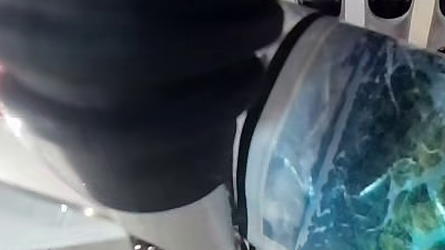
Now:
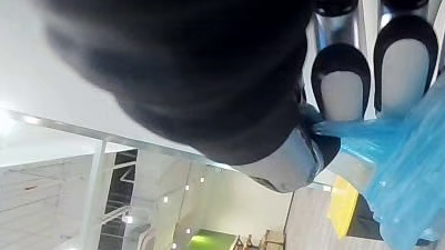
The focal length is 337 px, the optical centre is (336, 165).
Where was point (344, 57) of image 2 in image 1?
moved
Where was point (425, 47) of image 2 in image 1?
moved
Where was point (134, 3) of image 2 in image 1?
on the gripper
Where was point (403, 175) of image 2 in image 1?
out of view
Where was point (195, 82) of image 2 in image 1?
on the gripper
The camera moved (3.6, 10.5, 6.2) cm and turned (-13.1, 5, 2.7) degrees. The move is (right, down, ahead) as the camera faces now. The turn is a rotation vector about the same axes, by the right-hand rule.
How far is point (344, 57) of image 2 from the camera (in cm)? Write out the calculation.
In image 1: it moved, so can't triangulate
Estimated depth ≈ 9.5 cm
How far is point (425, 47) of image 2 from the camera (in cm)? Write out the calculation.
In image 1: it moved, so can't triangulate
Estimated depth ≈ 9.4 cm
